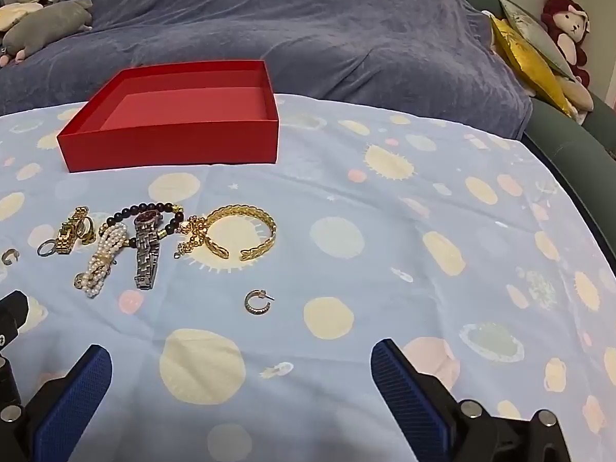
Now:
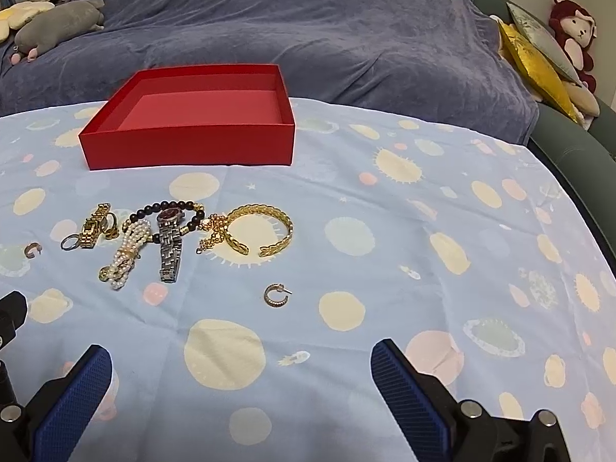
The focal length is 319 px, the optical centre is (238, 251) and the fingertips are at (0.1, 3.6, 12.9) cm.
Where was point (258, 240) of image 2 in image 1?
[239, 243]
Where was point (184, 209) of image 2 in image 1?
[162, 211]
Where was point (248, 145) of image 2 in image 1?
[231, 143]
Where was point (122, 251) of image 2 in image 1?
[97, 256]
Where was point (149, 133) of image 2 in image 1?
[130, 133]
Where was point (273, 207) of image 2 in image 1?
[256, 207]
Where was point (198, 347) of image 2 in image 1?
[175, 358]
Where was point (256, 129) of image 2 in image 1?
[240, 126]
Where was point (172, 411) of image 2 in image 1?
[148, 427]
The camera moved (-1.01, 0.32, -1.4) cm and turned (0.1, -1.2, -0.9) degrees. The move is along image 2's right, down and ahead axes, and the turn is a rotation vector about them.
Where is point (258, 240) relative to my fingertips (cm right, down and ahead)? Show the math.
Same point in image 1: (239, 243)
Lens distortion: small
Corrected for the turn = (239, 243) rotated by (-0.1, 1.2, 0.9) degrees = (246, 244)
Parallax in x = 246 - 258 = -12 px
Pixels from centre = 246 - 238 = 8 px
Depth = (focal length * move right - pixels from centre * move ahead) / parallax = (319 * (-1.01) - 8 * (-1.4)) / (-12) = (-322.19 - (-11.2)) / (-12) = -310.99 / (-12) = 25.9 cm
Right of the camera = (x - centre x) * depth / focal length = (258 - 238) * 25.9 / 319 = 1.6 cm
Down from the camera = (y - centre y) * depth / focal length = (240 - 251) * 25.9 / 319 = -0.9 cm
From the fingertips = (right, down, depth) - fingertips = (1.6, -0.9, 25.9) - (0.1, 3.6, 12.9) = (1.5, -4.5, 13.0) cm
Would closing now pinch that exact spot? no
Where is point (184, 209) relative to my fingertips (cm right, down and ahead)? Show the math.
Same point in image 1: (162, 211)
Lens distortion: too large to triangulate
Depth ≈ 29.2 cm
Right of the camera = (x - centre x) * depth / focal length = (184 - 238) * 29.2 / 319 = -4.9 cm
Down from the camera = (y - centre y) * depth / focal length = (209 - 251) * 29.2 / 319 = -3.8 cm
From the fingertips = (right, down, depth) - fingertips = (-4.9, -3.8, 29.2) - (0.1, 3.6, 12.9) = (-5.0, -7.4, 16.3) cm
Would closing now pinch that exact spot? no
